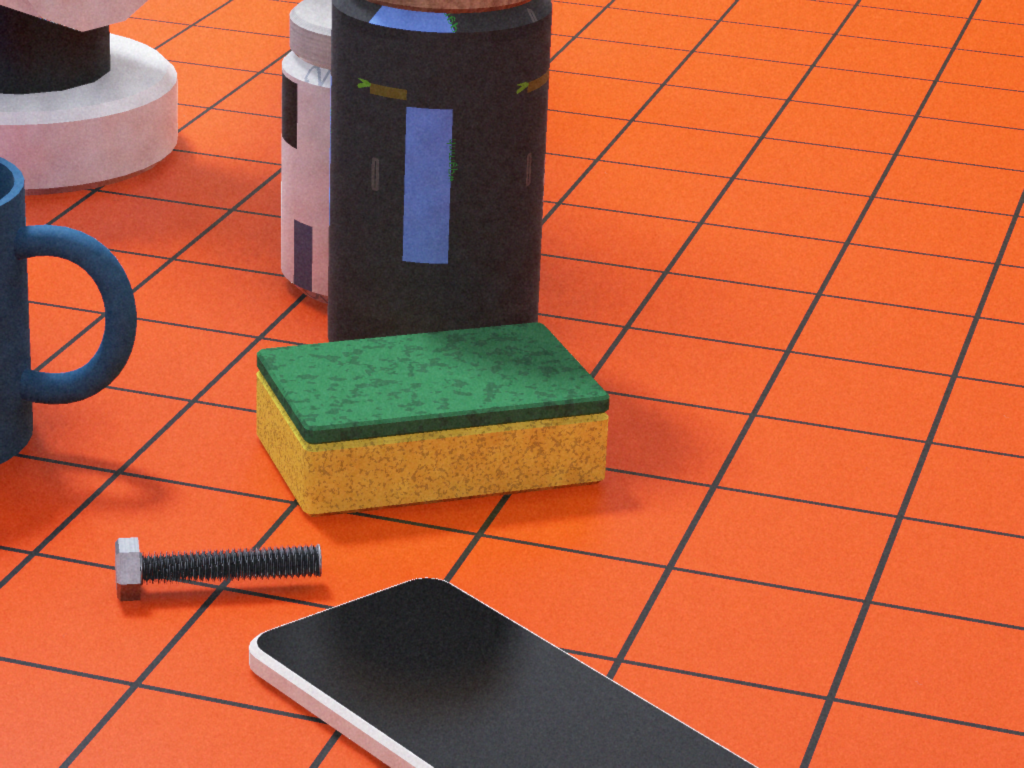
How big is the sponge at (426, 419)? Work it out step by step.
Actual span ≈ 11.4 cm
Edge pixels: (257, 435), (608, 402)
Span in the image = √((608 - 257)² + (435 - 402)²) = 353 px
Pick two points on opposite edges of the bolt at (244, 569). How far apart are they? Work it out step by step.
Actual span ≈ 5.9 cm
Edge pixels: (115, 569), (321, 569)
Span in the image = 321 - 115 = 206 px
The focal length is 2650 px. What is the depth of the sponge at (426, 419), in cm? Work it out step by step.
Distance = focal length · actual span / span in the image = 2650 · 11.4 / 353 = 85.6 cm
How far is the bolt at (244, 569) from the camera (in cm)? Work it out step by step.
Distance = focal length · actual span / span in the image = 2650 · 5.9 / 206 = 75.9 cm
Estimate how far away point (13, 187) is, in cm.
81.9
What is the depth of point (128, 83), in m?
1.088
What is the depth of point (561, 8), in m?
1.350
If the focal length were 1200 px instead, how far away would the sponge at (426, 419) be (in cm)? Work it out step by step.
Distance = focal length · actual span / span in the image = 1200 · 11.4 / 353 = 38.8 cm
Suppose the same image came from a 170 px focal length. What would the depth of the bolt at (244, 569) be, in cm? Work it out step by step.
Distance = focal length · actual span / span in the image = 170 · 5.9 / 206 = 4.9 cm
